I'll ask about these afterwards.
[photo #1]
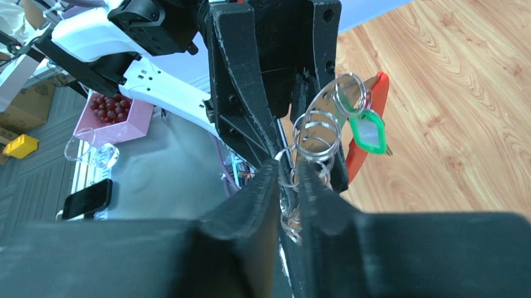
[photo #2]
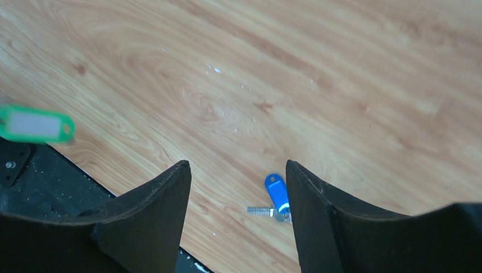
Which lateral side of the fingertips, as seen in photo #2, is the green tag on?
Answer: Left
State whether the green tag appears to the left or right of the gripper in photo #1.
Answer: Right
